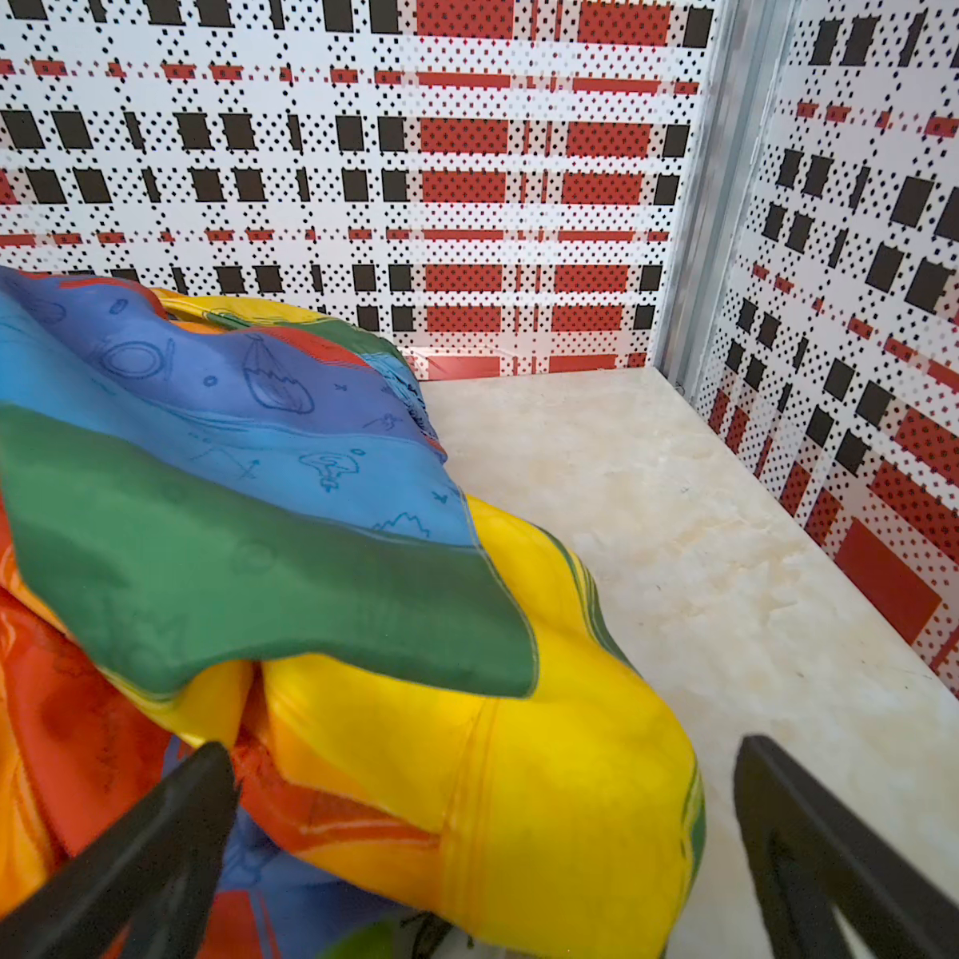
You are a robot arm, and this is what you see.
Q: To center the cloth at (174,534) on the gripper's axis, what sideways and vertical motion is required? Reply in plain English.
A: Move the gripper 56 mm left and 33 mm up.
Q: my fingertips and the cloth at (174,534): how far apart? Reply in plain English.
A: The cloth sits 69 mm from the gripper's fingertips.
